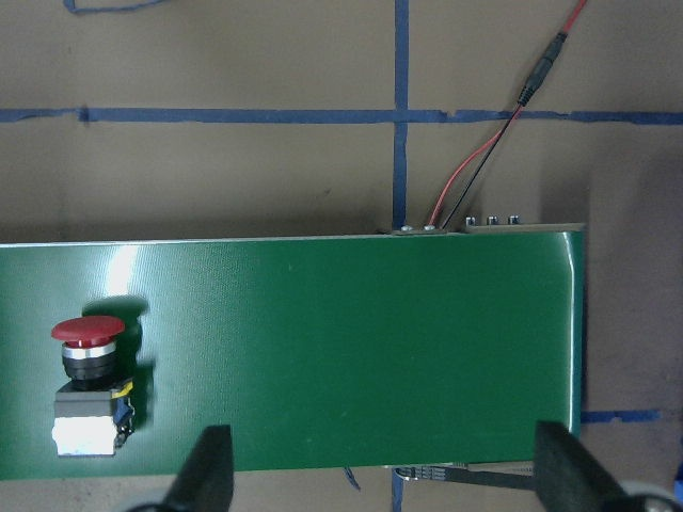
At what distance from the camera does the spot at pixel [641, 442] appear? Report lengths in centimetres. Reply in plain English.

The z-distance from the camera to the spot at pixel [641, 442] is 40.7 centimetres.

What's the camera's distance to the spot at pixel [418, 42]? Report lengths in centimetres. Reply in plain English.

The range from the camera to the spot at pixel [418, 42] is 36.3 centimetres.

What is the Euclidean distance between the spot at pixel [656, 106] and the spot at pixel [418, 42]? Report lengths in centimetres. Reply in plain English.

Between the spot at pixel [656, 106] and the spot at pixel [418, 42], the distance is 18.8 centimetres.

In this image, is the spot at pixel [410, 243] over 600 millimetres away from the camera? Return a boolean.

false

